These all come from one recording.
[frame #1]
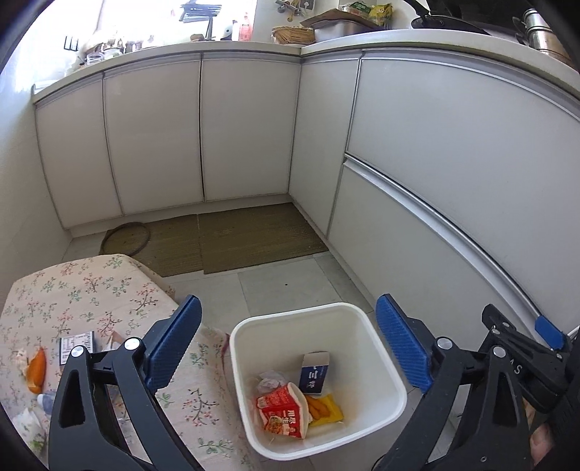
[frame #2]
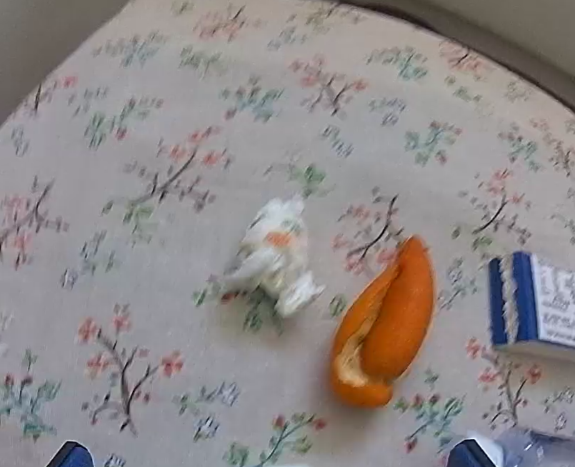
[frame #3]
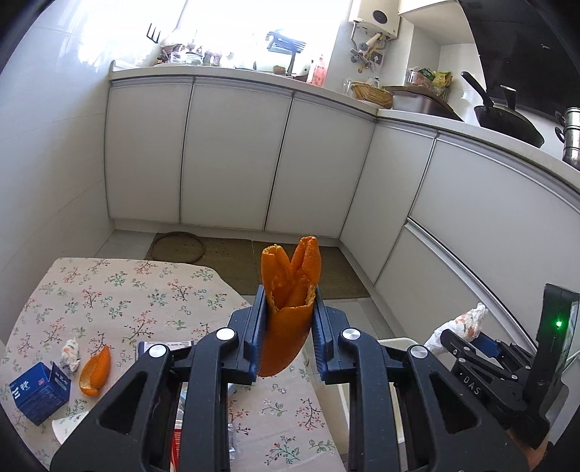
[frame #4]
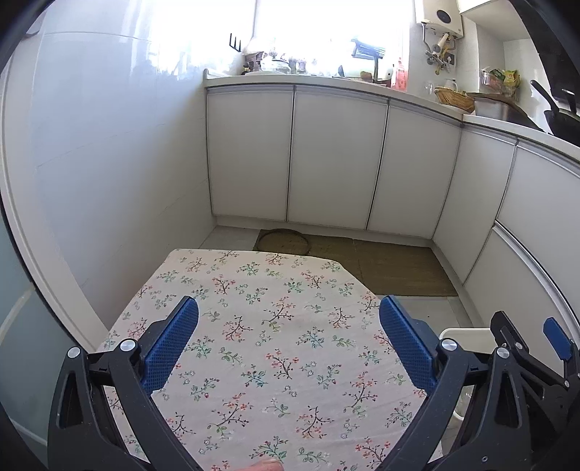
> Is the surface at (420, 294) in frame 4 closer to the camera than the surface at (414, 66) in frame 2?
no
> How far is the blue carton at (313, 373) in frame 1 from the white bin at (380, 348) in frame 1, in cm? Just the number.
19.2
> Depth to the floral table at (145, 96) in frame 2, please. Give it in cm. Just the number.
27.5
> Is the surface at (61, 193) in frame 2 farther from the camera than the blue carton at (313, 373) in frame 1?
no
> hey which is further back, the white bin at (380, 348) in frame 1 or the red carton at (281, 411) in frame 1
red carton
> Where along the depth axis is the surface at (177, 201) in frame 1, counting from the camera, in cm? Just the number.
89.4
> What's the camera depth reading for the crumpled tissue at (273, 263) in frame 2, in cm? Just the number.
20.1
